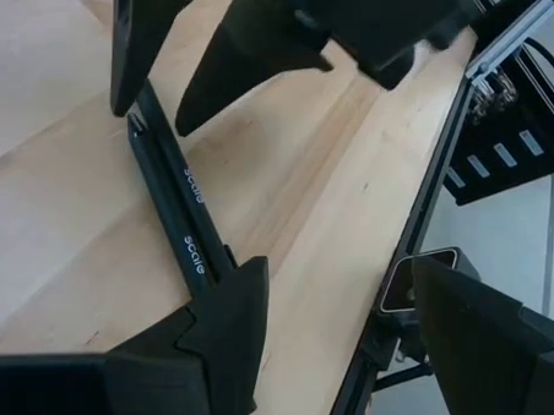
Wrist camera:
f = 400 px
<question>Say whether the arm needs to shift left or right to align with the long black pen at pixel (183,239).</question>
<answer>left</answer>
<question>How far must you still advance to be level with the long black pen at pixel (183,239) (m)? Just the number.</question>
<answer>0.063</answer>
